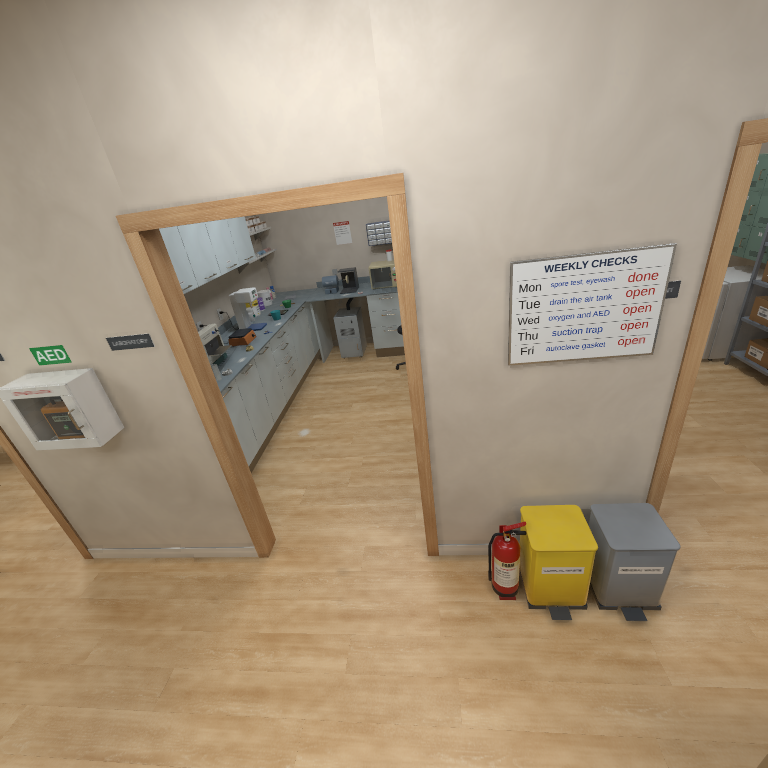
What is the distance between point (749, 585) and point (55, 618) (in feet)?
13.275

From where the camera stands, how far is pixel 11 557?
2.918 m

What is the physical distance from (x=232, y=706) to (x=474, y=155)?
105.14 inches

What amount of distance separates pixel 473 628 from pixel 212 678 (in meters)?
1.381

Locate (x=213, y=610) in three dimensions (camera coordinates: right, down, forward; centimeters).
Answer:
(-103.0, 136.8, 232.0)

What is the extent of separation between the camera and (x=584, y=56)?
1254 millimetres

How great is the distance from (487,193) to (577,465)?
1.434 metres

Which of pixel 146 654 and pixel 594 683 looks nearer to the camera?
pixel 594 683

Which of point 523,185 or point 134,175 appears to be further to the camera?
point 134,175

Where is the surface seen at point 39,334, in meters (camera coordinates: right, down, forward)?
(-1.745, -0.251, 1.946)

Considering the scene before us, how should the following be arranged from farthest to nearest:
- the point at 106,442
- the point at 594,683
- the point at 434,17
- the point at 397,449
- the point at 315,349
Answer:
1. the point at 315,349
2. the point at 397,449
3. the point at 106,442
4. the point at 594,683
5. the point at 434,17

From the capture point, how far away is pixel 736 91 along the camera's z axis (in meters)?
1.261

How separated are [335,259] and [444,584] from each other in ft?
14.230

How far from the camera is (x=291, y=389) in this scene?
14.226 ft

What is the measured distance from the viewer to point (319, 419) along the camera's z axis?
13.441 ft

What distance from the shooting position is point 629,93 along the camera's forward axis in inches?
50.72

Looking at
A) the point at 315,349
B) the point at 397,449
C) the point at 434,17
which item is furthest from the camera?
the point at 315,349

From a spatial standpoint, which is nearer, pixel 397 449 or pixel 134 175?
pixel 134 175

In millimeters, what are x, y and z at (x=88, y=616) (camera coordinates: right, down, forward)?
(-1842, 1449, 2394)

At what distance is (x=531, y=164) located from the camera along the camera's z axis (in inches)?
55.48

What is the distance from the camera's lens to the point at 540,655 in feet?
6.187

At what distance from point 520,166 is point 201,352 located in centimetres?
170.9

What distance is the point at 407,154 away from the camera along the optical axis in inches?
56.27
